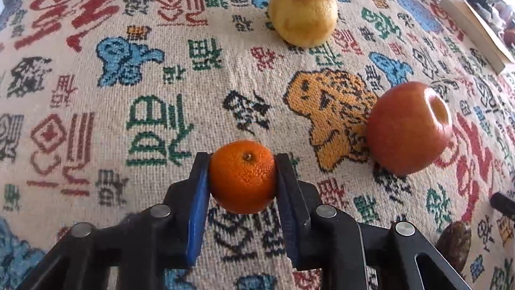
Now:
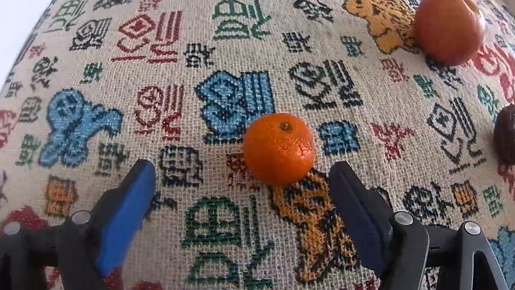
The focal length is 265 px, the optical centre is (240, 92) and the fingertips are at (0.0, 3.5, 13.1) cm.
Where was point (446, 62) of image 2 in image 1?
[397, 171]
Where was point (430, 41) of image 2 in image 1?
[383, 151]
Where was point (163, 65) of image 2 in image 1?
[76, 200]
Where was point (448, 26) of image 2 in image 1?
[409, 137]
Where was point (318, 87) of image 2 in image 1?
[239, 234]
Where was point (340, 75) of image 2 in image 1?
[265, 216]
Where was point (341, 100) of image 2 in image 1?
[264, 249]
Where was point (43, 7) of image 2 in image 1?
out of view
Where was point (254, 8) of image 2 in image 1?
[175, 110]
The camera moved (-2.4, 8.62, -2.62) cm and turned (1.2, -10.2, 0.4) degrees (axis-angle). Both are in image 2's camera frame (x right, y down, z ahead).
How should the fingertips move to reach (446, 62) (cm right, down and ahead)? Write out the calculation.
Same point in image 1: (397, 171)
Lens distortion: too large to triangulate
Estimated depth: about 16.7 cm
Right of the camera: about 16.8 cm
Down from the camera: about -2.5 cm
From the fingertips = (right, down, depth) - fingertips = (16.8, -2.5, 16.7) - (0.0, 3.5, 13.1) = (16.8, -6.0, 3.6) cm
Between the fingers? no
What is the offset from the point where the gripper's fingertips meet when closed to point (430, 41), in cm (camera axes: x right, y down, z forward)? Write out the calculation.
Same point in image 1: (383, 151)
Lens distortion: too large to triangulate
Estimated depth: about 17.1 cm
Right of the camera: about 15.4 cm
Down from the camera: about -4.1 cm
From the fingertips = (right, down, depth) - fingertips = (15.4, -4.1, 17.1) - (0.0, 3.5, 13.1) = (15.4, -7.6, 4.0) cm
Between the fingers? no
